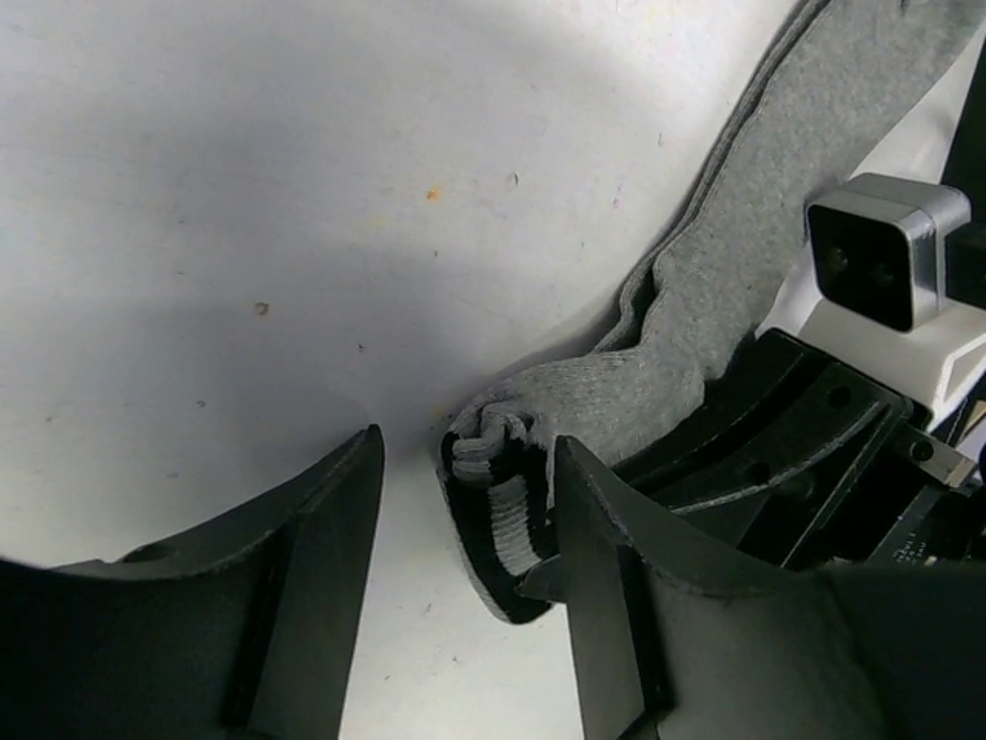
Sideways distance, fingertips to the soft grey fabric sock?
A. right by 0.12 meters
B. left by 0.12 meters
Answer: A. right by 0.12 meters
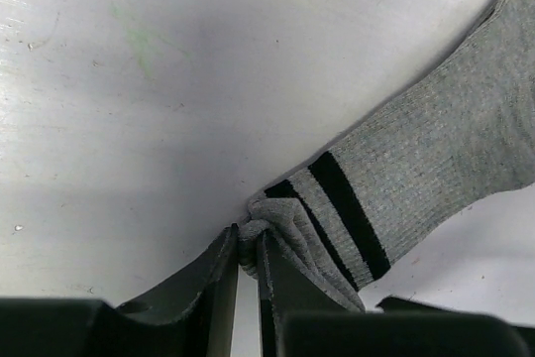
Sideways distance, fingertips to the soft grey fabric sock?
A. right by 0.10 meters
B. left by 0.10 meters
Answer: A. right by 0.10 meters
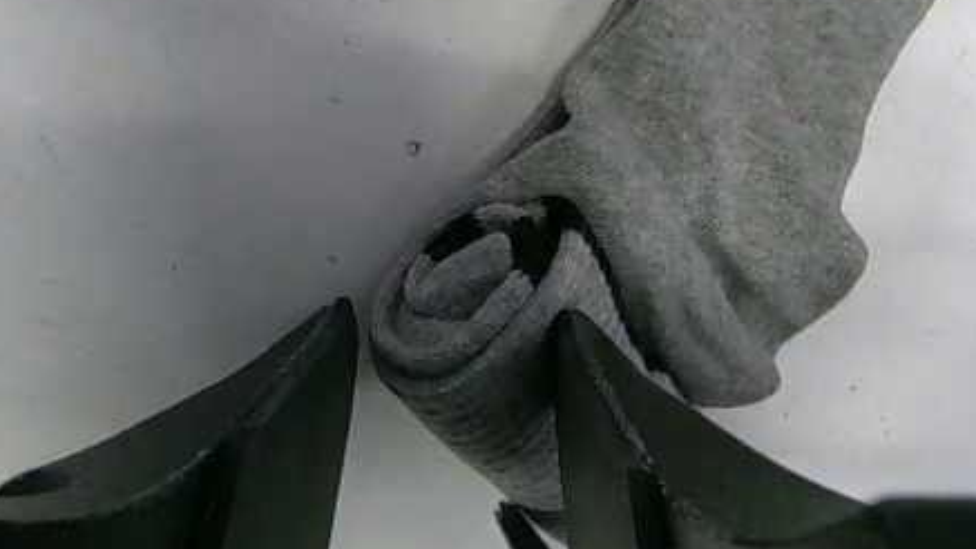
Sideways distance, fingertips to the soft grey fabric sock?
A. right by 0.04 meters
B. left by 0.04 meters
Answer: A. right by 0.04 meters
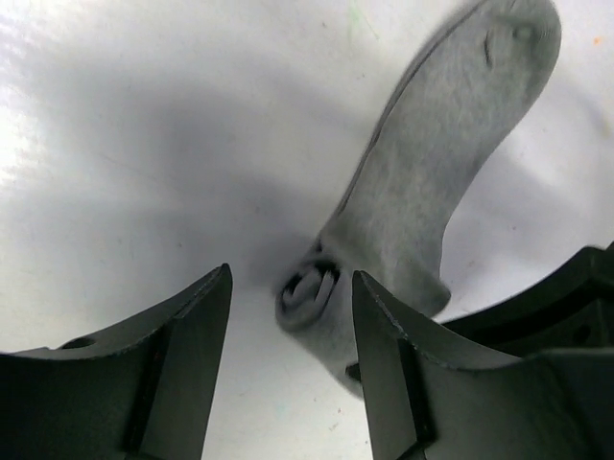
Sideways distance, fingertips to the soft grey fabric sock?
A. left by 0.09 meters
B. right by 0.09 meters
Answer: B. right by 0.09 meters
